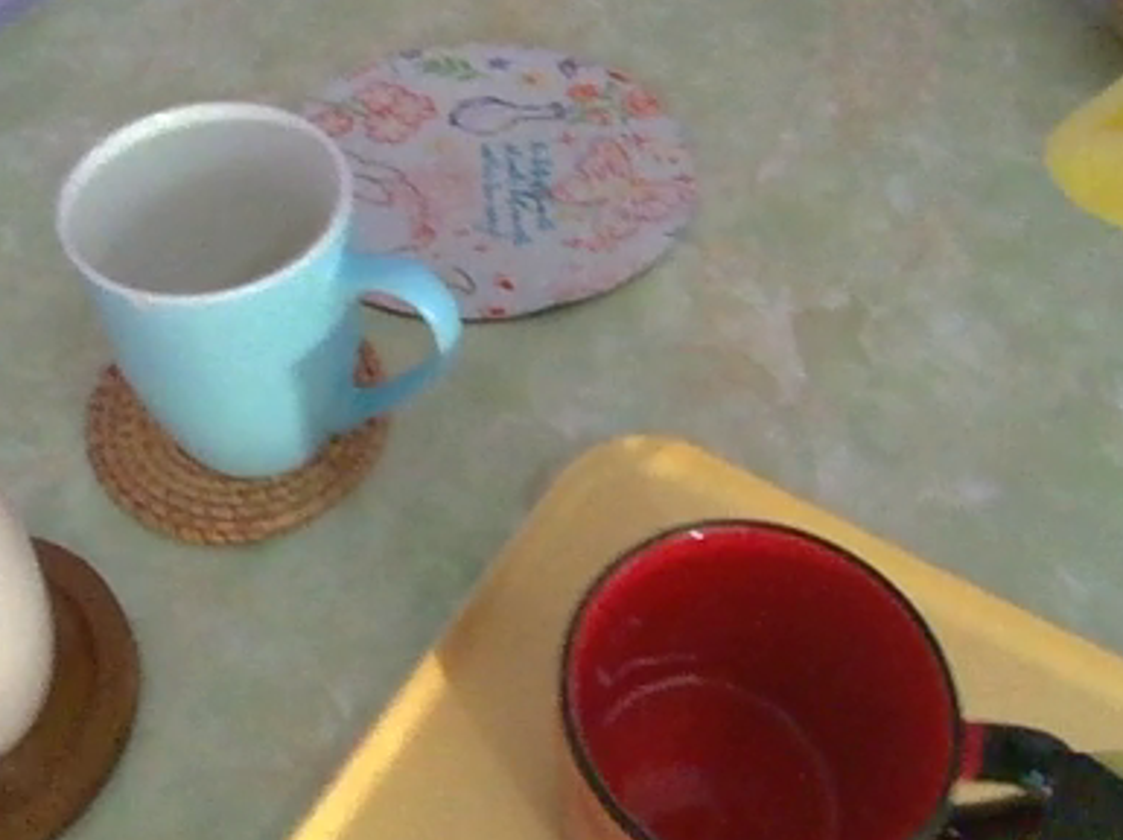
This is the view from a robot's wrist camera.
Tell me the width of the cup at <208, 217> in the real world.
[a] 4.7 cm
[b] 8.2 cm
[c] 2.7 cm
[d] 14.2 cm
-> b
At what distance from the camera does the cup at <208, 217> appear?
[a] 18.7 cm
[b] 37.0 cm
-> b
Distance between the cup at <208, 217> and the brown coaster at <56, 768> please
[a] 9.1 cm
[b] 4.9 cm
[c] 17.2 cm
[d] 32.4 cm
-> c
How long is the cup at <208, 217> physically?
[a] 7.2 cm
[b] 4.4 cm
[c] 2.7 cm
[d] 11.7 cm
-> d
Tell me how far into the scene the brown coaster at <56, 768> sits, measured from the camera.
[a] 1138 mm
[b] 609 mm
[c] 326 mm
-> c
